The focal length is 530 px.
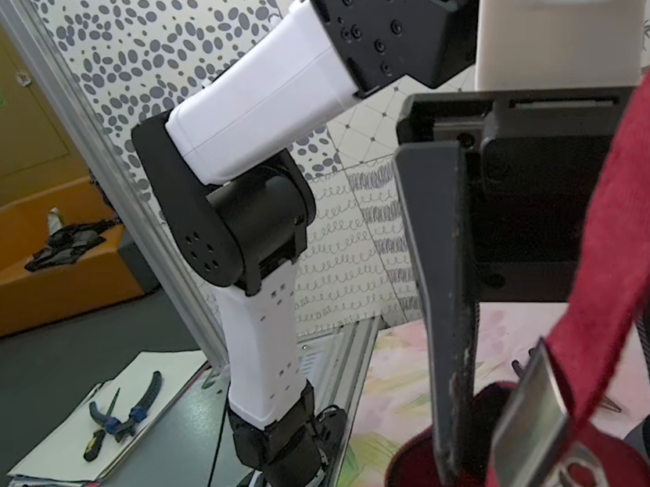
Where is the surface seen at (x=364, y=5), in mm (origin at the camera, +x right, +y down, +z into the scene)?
(20, -105, 249)

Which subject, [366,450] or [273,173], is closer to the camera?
[273,173]

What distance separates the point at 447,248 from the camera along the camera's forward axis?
0.430 feet

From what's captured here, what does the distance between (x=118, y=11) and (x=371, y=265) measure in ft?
1.60

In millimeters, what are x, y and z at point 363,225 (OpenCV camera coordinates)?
(68, -29, 873)

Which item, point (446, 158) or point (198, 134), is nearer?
point (446, 158)

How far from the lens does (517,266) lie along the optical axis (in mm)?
170

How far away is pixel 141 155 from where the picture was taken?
43.0cm

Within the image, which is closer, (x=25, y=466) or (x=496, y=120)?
(x=496, y=120)

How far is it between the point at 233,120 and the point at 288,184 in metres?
0.09

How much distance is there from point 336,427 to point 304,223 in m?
0.36

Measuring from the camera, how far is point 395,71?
25.1cm

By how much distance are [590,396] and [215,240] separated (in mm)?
374

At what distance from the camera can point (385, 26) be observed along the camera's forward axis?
245 mm

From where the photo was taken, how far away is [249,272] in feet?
1.50

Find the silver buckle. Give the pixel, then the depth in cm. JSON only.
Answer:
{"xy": [533, 430], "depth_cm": 7.8}

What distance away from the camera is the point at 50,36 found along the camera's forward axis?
0.87 m

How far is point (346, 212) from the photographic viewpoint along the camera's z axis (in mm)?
872
